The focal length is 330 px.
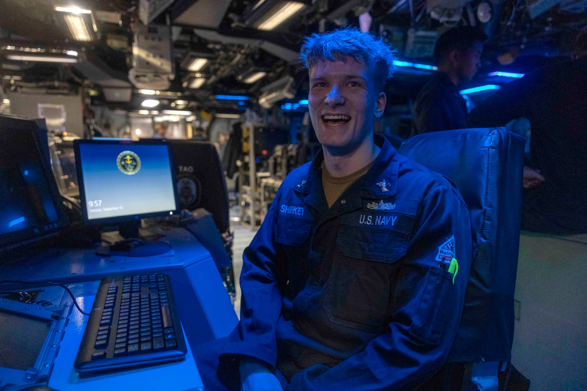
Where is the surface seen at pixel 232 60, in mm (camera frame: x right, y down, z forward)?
(-1275, -2837, 6934)

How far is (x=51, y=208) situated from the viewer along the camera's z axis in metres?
1.42

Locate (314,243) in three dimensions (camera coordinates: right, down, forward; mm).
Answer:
(70, 160, 1104)

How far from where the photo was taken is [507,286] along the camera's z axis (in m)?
0.95

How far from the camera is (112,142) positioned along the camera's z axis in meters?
1.59

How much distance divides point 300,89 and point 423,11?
14.7 ft

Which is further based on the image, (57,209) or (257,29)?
(257,29)

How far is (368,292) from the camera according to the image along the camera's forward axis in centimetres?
98

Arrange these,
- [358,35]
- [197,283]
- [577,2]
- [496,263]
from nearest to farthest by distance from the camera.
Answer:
1. [496,263]
2. [358,35]
3. [197,283]
4. [577,2]

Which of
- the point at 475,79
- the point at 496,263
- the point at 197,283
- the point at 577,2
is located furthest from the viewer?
the point at 475,79

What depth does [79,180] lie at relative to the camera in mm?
1481

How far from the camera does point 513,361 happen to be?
65.9 inches

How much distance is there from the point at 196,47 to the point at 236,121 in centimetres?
670

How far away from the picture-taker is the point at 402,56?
4.49 meters

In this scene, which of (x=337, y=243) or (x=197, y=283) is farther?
(x=197, y=283)

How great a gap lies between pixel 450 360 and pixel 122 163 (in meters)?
1.59

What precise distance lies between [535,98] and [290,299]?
4.66ft

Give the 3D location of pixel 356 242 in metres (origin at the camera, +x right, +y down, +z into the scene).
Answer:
(0.19, 0.15, 1.02)

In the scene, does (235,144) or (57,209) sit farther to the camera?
(235,144)

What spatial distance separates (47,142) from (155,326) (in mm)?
1152

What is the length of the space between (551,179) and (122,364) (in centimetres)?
179

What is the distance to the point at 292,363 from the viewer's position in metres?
1.02

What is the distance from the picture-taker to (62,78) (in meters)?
7.46
